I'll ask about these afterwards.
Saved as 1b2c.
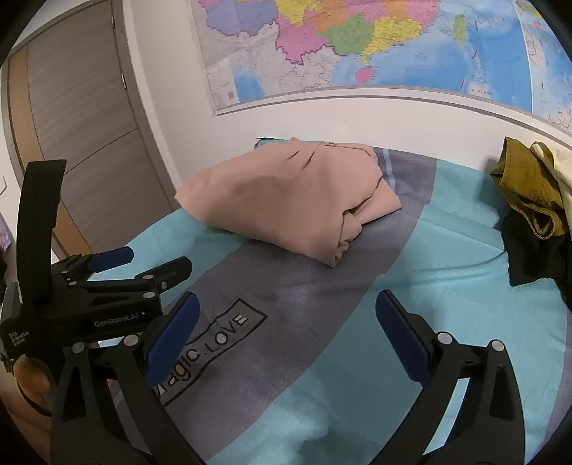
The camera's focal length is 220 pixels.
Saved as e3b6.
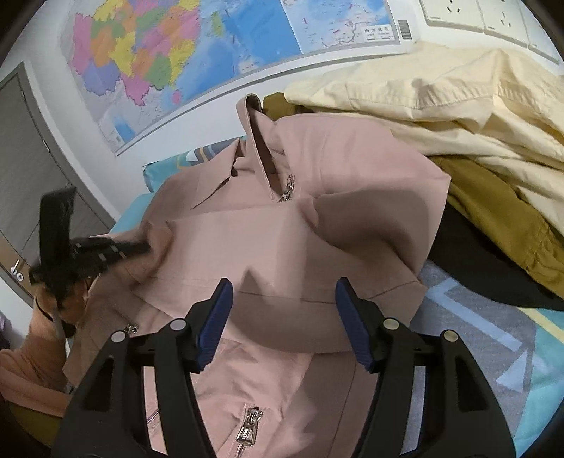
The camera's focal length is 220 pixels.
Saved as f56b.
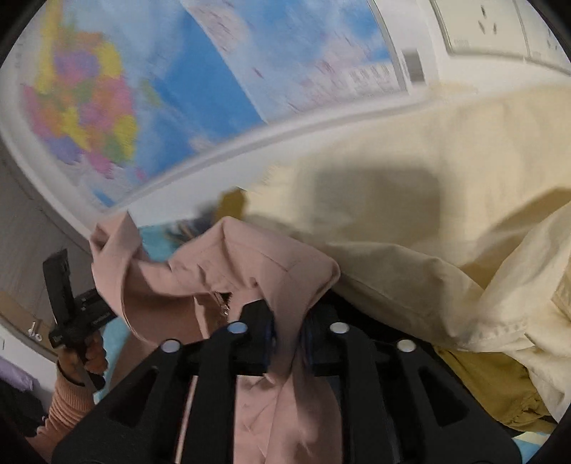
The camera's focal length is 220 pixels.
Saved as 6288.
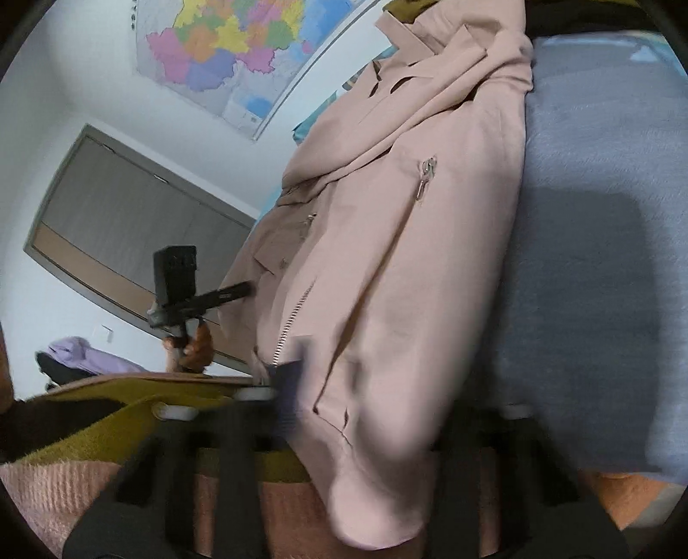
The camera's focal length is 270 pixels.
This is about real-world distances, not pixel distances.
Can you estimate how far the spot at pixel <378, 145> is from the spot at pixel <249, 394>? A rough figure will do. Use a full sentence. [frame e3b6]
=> The estimated distance from the spot at pixel <378, 145> to the spot at pixel <249, 394> is 21 cm.
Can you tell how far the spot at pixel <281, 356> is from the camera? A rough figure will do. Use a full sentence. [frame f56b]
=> The photo places the spot at pixel <281, 356> at a depth of 8 cm.
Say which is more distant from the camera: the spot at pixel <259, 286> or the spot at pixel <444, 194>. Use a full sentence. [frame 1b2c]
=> Of the two, the spot at pixel <259, 286> and the spot at pixel <444, 194>, the farther is the spot at pixel <444, 194>.
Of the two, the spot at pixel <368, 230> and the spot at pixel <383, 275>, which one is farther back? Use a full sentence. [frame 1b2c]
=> Ranking the spot at pixel <368, 230> and the spot at pixel <383, 275> by depth, the farther comes out as the spot at pixel <368, 230>.
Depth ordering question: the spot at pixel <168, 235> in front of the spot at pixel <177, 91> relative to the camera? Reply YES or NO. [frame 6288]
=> NO
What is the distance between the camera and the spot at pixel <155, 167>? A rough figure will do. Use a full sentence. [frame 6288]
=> In camera coordinates, the spot at pixel <155, 167> has a depth of 124 cm.
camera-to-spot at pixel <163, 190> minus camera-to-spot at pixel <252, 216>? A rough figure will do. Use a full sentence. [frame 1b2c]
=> The offset in depth of the spot at pixel <163, 190> relative to the spot at pixel <252, 216> is 96 cm.
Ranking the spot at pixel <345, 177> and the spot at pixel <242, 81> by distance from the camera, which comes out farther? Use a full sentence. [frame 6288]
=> Comparing the spot at pixel <345, 177> with the spot at pixel <242, 81>, the object at greater depth is the spot at pixel <242, 81>.
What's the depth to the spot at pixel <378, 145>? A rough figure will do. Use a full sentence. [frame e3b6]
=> Along the camera's viewing axis, the spot at pixel <378, 145> is 14 cm out.
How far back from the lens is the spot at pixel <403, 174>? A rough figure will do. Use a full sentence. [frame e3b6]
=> As far as I can tell, the spot at pixel <403, 174> is 13 cm from the camera.
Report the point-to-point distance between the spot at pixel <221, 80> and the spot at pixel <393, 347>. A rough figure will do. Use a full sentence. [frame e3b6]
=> Going straight from the spot at pixel <221, 80> to the spot at pixel <393, 347> covers 40 cm.
